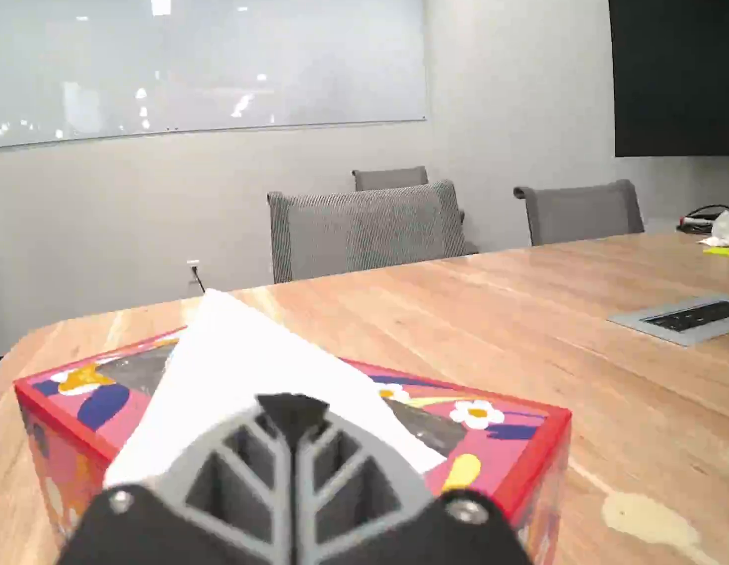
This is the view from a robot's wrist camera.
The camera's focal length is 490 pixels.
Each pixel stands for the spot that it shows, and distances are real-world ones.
How far do you reckon point (30,456) is from point (11,397)?
=> Roughly 0.152 meters in a straight line.
Tell me the distance from the viewpoint to point (618,115).
=> 1.560 meters or so.
How far off is point (30,456) from whoever took this picture?
=> Point (30,456) sits about 0.349 meters away.
What's the distance from my viewpoint to point (235,157)?
=> 2.518 meters or so.
How far is point (251,85) to point (235,157)?
=> Looks like 0.389 meters.
Point (251,85) is less than 1 meter from camera, true?
=> No.
Please report the distance between the lens and point (109,536).
=> Point (109,536) sits about 0.066 meters away.
how far away is point (451,469) from the camera in this shot
=> I'd say 0.146 meters.
